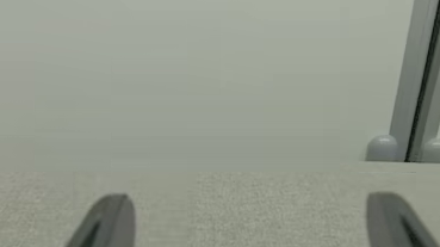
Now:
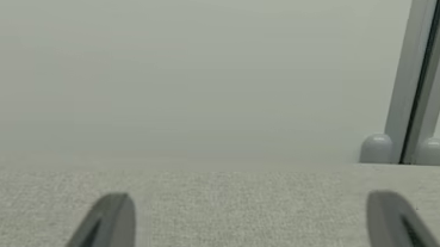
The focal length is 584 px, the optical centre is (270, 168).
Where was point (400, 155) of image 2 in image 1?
[404, 154]
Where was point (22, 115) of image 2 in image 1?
[41, 122]
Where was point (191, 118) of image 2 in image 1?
[202, 123]
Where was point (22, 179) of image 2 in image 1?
[49, 178]
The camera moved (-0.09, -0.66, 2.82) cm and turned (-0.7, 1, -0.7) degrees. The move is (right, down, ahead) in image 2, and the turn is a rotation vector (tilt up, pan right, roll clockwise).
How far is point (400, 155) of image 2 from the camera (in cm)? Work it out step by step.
In image 1: (404, 154)
Lens distortion: small
With the camera's turn undone = (404, 154) rotated by (0.7, -1, 0.7) degrees = (394, 148)
Parallax in y = 148 - 155 = -7 px, too small to triangulate
Depth ≈ 79.2 cm
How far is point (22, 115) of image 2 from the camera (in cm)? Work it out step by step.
In image 1: (41, 122)
Lens distortion: small
With the camera's turn undone = (41, 122) rotated by (0.7, -1, 0.7) degrees = (30, 112)
Parallax in x = 30 - 22 = 8 px, too small to triangulate
Depth ≈ 72.0 cm
